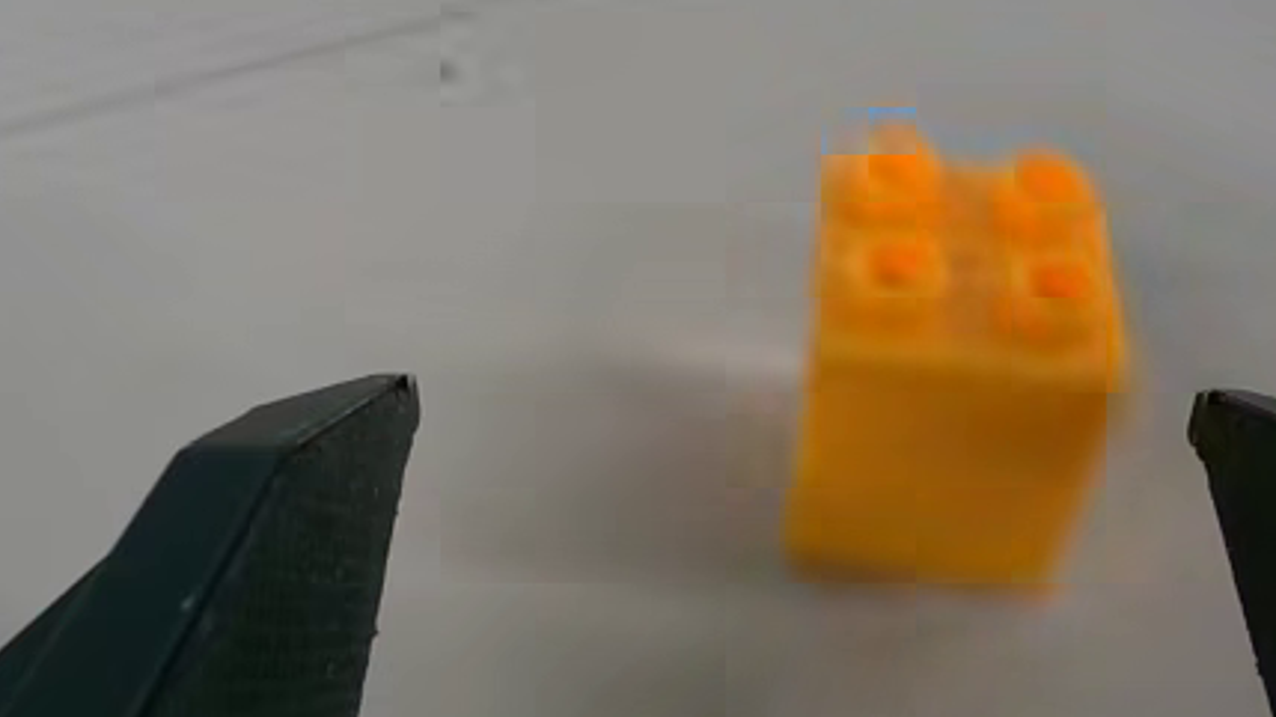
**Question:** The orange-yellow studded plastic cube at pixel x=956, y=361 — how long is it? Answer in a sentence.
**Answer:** It's about 0.049 metres long.

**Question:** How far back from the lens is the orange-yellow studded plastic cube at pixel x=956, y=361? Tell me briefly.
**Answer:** Somewhere near 0.117 metres.

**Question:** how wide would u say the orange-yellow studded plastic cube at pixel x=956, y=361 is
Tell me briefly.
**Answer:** Somewhere near 0.032 metres.

